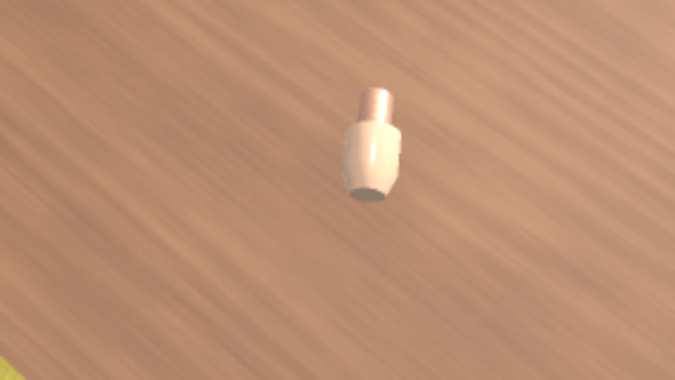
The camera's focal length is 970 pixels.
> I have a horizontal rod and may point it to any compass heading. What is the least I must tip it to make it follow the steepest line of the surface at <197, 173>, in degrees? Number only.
0
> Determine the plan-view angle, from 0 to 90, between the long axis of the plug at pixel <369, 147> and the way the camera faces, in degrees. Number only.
3
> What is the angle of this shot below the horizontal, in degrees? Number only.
67
